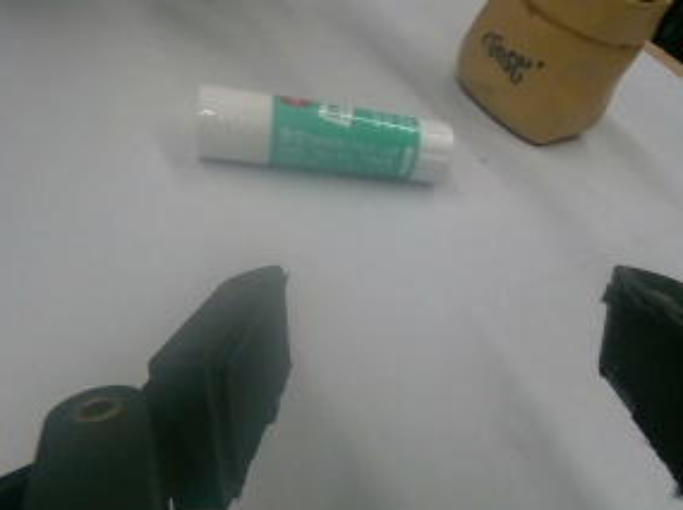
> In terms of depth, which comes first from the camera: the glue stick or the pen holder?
the glue stick
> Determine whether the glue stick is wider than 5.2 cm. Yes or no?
no
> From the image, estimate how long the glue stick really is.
around 9.4 cm
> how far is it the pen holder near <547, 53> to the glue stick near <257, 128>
around 14.1 cm
